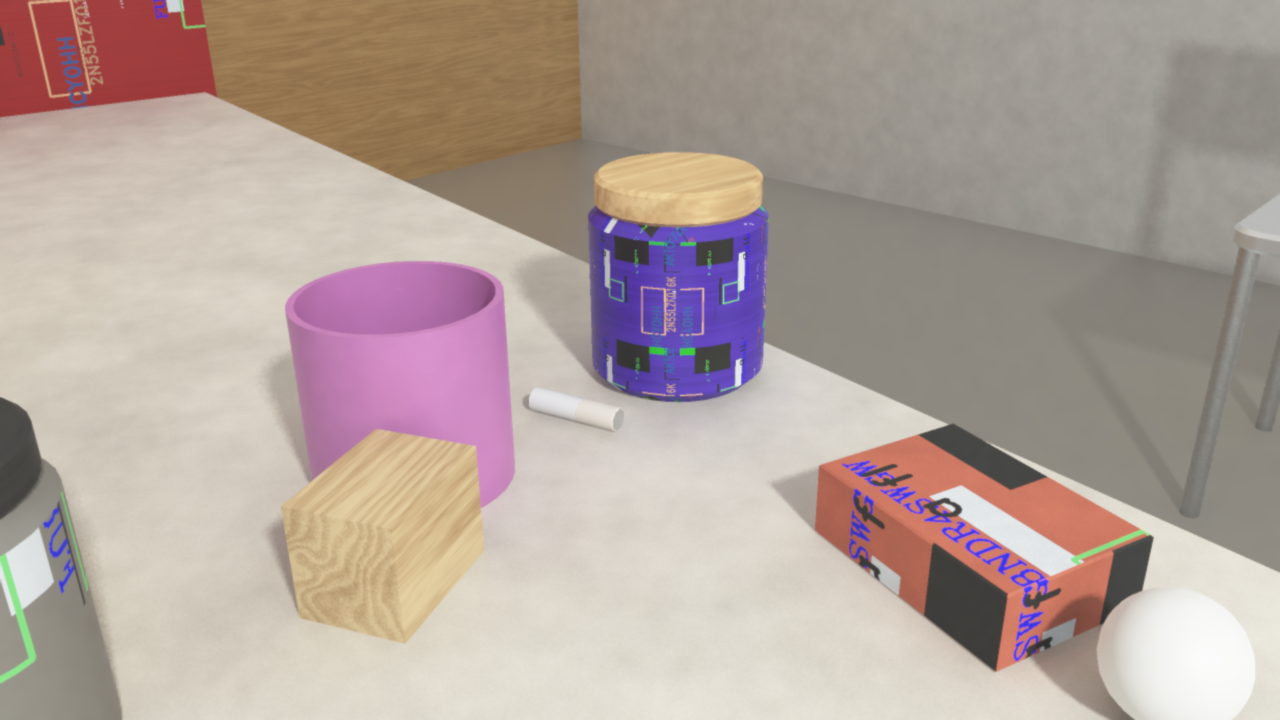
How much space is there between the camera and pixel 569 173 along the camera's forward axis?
11.853 feet

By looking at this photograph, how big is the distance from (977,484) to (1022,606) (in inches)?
2.36

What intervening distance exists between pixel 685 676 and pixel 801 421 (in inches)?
6.91

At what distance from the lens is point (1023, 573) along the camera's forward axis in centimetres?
33.0

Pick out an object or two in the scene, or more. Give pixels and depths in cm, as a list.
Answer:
- box [980,542]: 34.5 cm
- block [385,533]: 33.1 cm

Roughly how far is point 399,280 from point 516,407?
8.5cm

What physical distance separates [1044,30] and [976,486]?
8.958 ft

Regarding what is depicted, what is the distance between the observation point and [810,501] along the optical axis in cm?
42.3

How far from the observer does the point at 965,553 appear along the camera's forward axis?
1.114ft

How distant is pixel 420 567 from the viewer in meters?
0.350

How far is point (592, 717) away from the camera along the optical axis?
0.317 m

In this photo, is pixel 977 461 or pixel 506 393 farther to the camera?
pixel 506 393

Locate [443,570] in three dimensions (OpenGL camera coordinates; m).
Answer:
(-0.066, -0.070, -0.366)

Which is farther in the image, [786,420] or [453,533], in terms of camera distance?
[786,420]

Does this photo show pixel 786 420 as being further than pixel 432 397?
Yes

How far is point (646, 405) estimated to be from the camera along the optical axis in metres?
0.499

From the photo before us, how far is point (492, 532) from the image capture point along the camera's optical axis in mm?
405

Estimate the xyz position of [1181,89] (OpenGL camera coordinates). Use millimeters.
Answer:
(1293, 646, -2614)
